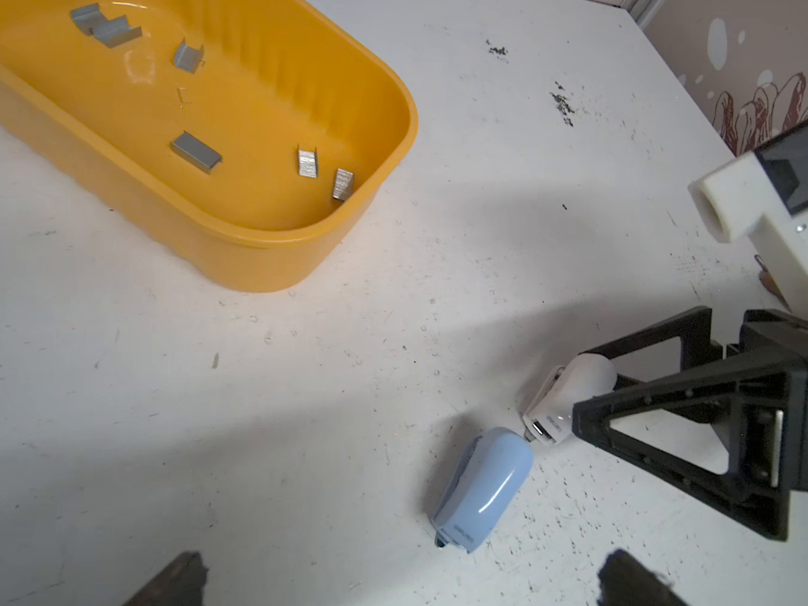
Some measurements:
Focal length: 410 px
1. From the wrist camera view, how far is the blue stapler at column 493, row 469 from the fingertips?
About 11.4 centimetres from the blue stapler at column 493, row 469.
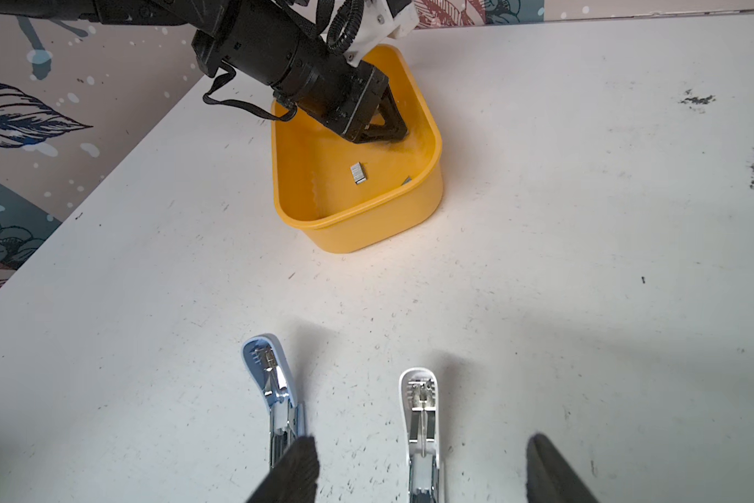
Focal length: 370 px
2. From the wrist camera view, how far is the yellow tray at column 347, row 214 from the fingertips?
About 23.5 centimetres from the yellow tray at column 347, row 214.
